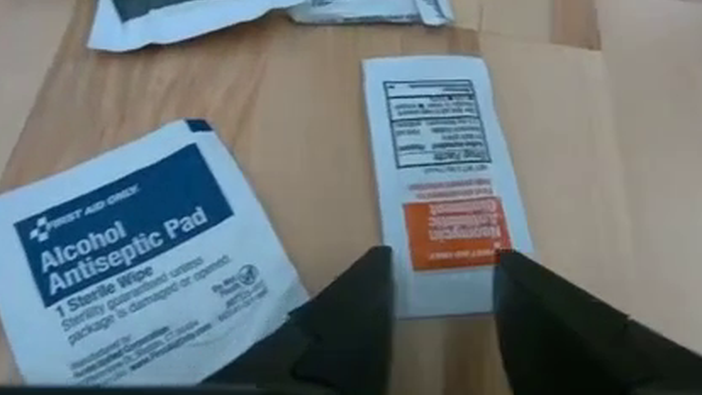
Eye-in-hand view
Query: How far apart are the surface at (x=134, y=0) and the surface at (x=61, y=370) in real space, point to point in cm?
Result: 8.3
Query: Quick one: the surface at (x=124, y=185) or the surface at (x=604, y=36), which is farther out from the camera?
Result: surface at (x=604, y=36)
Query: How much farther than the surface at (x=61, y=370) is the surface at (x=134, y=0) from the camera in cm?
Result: 3.2
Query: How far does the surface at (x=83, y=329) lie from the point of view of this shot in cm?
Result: 10.4
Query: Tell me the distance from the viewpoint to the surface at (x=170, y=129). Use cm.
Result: 12.3
